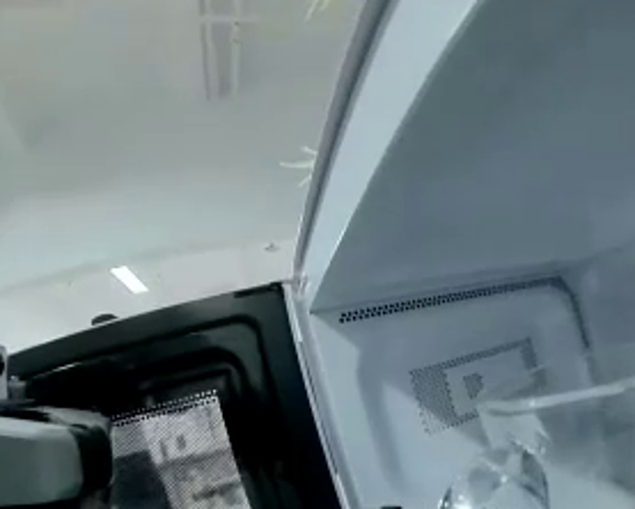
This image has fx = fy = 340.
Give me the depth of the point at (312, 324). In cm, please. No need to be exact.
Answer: 24 cm
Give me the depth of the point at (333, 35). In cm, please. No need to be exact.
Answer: 275 cm
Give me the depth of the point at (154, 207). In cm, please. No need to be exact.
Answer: 280 cm
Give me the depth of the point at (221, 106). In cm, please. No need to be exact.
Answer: 301 cm
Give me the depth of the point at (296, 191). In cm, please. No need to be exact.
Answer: 293 cm
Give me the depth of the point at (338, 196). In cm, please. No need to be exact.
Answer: 13 cm
